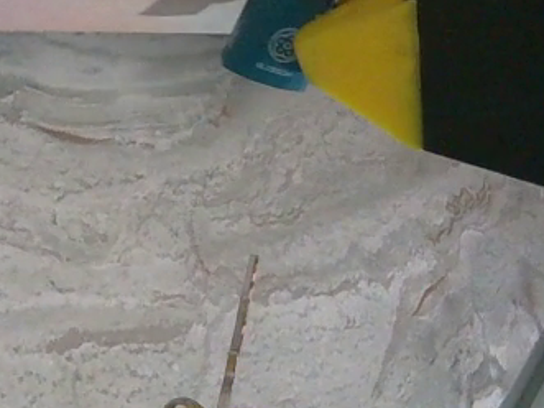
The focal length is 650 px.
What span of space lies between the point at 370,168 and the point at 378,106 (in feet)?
0.420

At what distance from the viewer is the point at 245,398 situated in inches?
7.77

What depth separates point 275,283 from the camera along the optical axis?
0.220m

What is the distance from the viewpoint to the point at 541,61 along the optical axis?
5.30 inches

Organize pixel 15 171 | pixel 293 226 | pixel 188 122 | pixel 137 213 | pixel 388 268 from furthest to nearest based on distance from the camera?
pixel 388 268
pixel 293 226
pixel 188 122
pixel 137 213
pixel 15 171

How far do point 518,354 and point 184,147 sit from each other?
214 millimetres

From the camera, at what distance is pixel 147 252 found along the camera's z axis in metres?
0.186

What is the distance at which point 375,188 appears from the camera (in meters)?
0.279

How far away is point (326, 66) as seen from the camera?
0.158 metres

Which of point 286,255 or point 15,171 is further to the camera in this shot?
point 286,255

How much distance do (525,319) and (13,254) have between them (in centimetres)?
27.4

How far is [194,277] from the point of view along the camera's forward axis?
19.6cm

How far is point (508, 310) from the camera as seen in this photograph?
33.5 cm

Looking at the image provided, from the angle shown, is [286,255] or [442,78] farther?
[286,255]

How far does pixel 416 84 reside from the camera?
0.146 metres

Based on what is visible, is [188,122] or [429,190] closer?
[188,122]

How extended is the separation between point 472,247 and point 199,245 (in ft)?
0.566

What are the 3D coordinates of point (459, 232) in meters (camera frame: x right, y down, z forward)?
(0.089, 0.014, 0.320)

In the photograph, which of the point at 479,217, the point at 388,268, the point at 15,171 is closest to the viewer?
the point at 15,171

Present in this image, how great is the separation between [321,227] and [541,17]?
0.129 m

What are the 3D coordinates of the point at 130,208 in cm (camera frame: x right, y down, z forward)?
(-4.1, 0.1, 18.6)

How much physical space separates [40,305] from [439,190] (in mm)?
212

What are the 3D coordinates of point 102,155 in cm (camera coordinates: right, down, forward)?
(-4.9, -1.4, 18.3)
